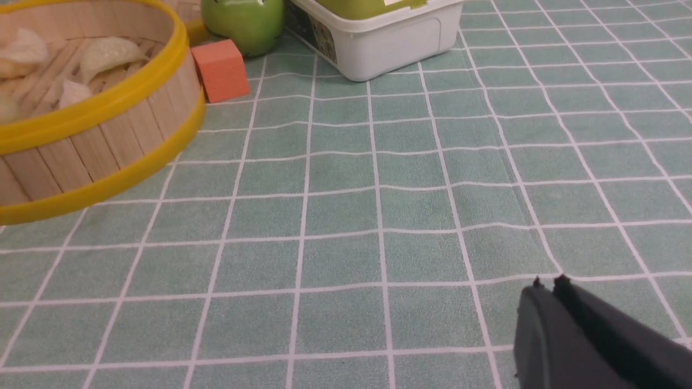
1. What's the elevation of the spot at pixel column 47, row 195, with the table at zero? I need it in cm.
It's 1.7 cm up.
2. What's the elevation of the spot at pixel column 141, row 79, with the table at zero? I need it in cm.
It's 6.3 cm up.
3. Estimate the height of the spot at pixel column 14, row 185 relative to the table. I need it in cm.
It's 2.9 cm up.
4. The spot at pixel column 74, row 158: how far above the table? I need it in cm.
Its height is 3.6 cm.
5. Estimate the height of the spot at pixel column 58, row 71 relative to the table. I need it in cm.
Its height is 2.7 cm.
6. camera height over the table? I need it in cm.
The camera is at 21.5 cm.
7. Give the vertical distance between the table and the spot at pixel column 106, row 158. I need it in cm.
Its height is 2.8 cm.
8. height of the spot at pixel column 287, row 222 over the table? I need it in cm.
It's 0.0 cm up.
